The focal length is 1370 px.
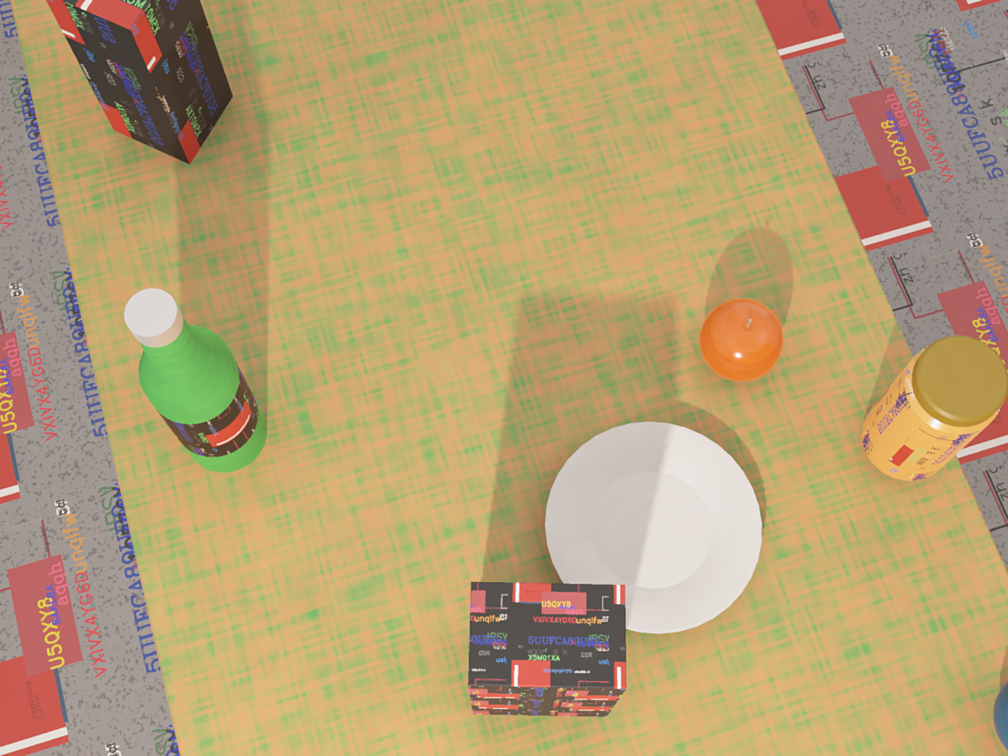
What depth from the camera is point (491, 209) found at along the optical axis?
106.6 cm

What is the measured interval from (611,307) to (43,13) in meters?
0.53

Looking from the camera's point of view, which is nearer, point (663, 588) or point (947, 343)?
point (947, 343)

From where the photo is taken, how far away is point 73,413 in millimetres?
1827

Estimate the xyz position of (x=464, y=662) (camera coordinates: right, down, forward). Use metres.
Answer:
(-0.028, 0.197, 0.948)

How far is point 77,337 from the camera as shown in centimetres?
186.3

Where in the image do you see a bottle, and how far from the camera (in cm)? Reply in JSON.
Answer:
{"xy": [195, 385], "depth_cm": 84.8}

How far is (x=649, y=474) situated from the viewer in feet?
3.25

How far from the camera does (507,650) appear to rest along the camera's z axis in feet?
2.61

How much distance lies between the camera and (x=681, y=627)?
0.94 metres

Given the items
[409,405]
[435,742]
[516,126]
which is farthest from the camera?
[516,126]

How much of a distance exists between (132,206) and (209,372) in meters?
0.27

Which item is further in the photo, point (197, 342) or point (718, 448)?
point (718, 448)

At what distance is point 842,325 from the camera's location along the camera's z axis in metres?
1.03

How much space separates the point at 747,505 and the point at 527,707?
0.22m

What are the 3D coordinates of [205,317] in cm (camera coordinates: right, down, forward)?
(-22.5, -4.6, 103.5)

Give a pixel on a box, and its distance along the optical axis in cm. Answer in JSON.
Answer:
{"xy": [546, 648], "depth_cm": 79.6}

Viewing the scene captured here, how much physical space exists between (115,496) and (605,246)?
97.2cm

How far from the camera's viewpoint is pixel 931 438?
0.90 meters
